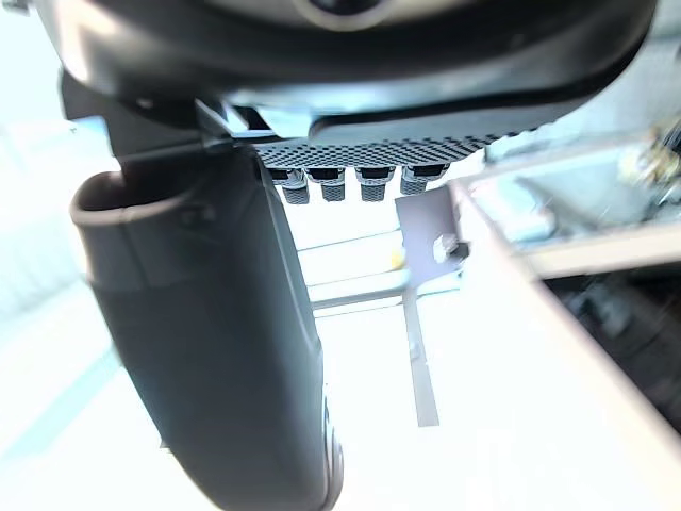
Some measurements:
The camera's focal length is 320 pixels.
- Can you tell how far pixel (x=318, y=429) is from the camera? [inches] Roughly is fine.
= 3
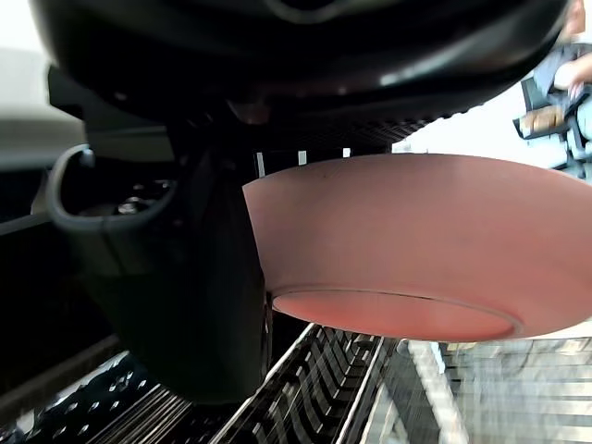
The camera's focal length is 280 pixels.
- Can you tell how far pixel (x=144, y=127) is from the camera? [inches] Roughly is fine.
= 2
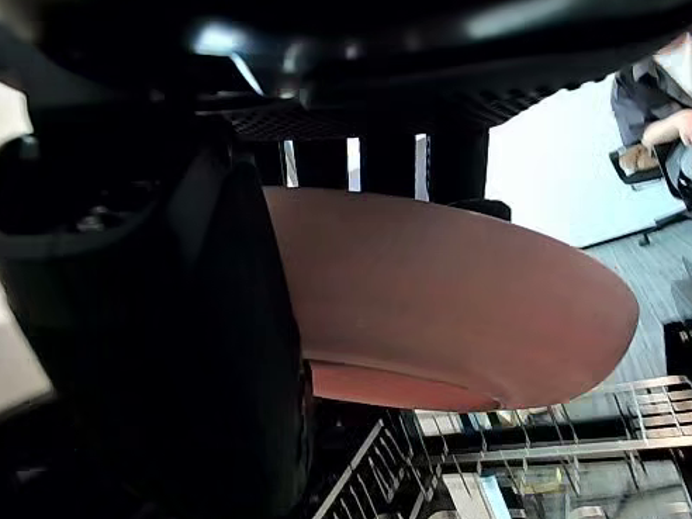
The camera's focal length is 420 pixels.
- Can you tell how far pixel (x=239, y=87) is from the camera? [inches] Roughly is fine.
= 2
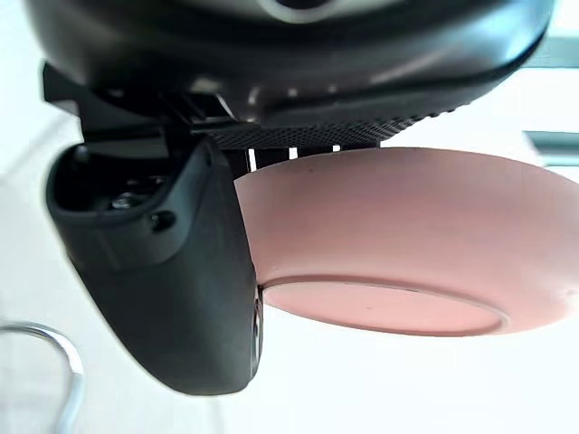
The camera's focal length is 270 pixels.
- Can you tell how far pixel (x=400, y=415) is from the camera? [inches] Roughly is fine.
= 18
